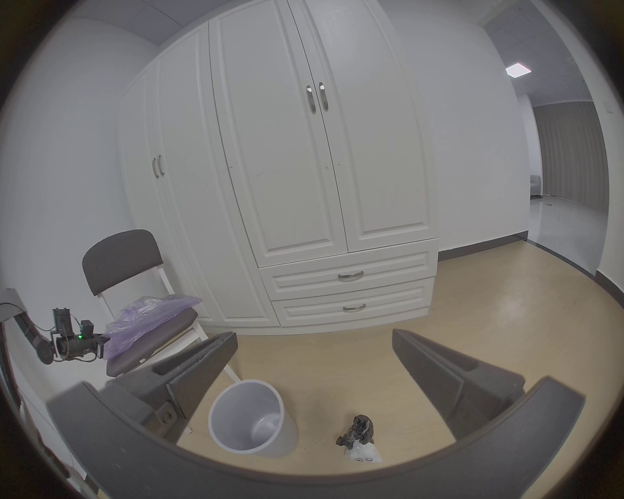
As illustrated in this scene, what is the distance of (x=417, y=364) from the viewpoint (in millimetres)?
63

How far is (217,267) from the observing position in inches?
29.93

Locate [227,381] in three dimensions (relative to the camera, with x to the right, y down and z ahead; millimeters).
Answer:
(-409, 637, 635)

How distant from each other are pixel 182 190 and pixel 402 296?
1143 mm

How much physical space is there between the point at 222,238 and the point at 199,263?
0.22 metres

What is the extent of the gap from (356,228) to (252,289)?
559 millimetres

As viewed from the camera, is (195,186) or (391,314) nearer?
(195,186)

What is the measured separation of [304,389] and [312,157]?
904mm

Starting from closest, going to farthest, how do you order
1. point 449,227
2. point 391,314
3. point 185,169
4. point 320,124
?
point 320,124, point 185,169, point 391,314, point 449,227

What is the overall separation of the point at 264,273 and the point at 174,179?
24.69 inches

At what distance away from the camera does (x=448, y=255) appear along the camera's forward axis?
118.8cm

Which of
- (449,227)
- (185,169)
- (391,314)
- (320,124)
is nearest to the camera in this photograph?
(320,124)

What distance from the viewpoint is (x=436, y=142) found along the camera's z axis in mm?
909

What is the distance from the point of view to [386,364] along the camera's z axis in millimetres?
597

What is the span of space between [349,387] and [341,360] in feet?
0.45

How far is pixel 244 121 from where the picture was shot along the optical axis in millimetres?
520

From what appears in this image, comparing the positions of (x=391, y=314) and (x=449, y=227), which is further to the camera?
(x=449, y=227)

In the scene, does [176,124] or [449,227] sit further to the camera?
[449,227]

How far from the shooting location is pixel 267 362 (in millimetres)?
731

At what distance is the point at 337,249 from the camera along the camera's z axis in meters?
0.67

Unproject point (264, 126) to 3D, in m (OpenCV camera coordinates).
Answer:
(-0.175, -0.458, 0.524)

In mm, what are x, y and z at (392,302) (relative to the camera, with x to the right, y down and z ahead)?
(387, 249, 743)

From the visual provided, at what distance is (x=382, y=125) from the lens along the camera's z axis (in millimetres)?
491
